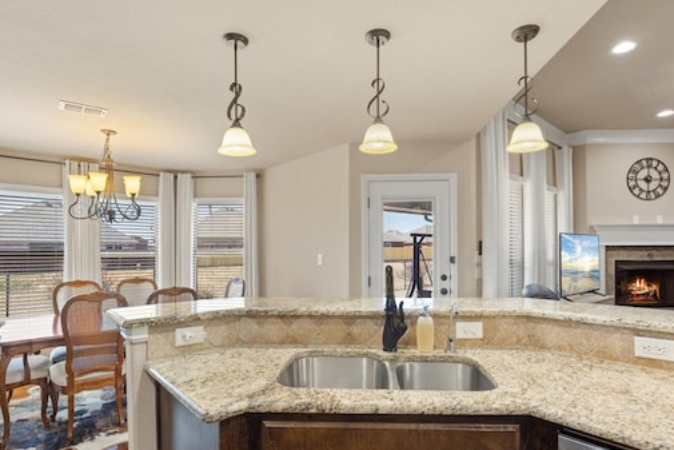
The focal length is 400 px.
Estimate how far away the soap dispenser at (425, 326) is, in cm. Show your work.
Endpoints: (425, 306), (425, 352)
Actual size ≈ 20.2 cm
Apparent size = 352 - 306 = 46 px
Distance from the camera = focal length * actual size / apparent size = 400 * 20.2 / 46 = 175.7 cm
